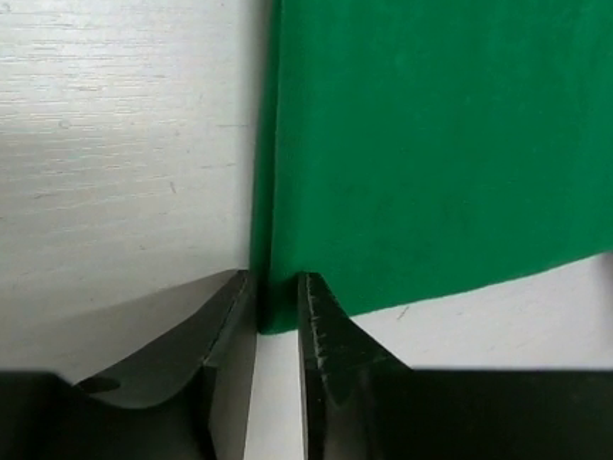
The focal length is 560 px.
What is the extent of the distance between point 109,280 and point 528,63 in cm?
14.8

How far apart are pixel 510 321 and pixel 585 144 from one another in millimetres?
77

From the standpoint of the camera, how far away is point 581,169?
223 mm

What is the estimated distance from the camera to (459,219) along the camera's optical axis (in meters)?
0.19

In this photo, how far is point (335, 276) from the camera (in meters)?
0.16

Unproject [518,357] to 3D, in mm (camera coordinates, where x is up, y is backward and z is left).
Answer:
(-55, -244, -92)

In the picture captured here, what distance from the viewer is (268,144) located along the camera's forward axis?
0.14 meters

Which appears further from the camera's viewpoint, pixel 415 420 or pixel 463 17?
pixel 463 17

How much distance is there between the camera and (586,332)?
0.28 m

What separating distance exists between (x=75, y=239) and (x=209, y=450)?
0.06m

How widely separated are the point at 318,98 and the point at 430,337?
0.341 feet

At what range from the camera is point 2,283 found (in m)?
0.11

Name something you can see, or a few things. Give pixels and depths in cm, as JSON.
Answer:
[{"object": "green t-shirt", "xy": [491, 74], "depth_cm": 17.6}]

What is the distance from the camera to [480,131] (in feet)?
0.59

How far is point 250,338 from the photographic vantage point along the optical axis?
133 millimetres

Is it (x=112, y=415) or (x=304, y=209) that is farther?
(x=304, y=209)

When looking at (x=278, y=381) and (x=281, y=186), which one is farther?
(x=278, y=381)

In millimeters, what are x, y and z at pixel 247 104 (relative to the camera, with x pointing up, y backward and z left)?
(31, -136, 14)
